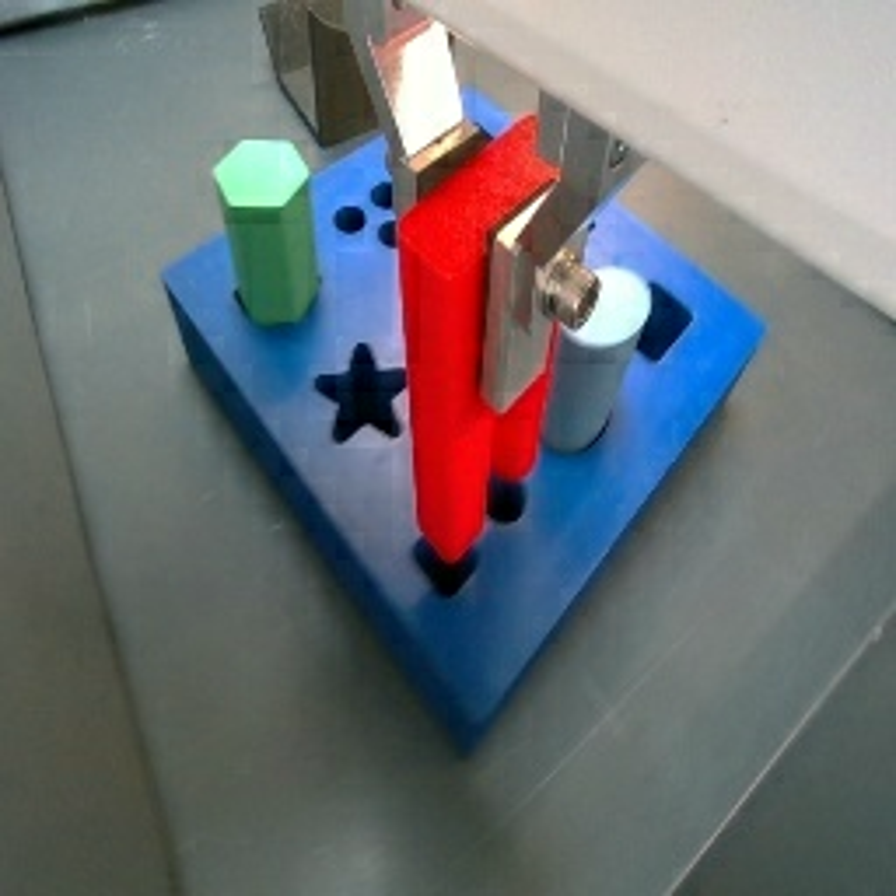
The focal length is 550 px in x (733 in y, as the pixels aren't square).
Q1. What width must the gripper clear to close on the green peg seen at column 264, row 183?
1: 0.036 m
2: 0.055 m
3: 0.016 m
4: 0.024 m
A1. 1

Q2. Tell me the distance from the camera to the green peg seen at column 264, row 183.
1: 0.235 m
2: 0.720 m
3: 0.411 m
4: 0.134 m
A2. 1

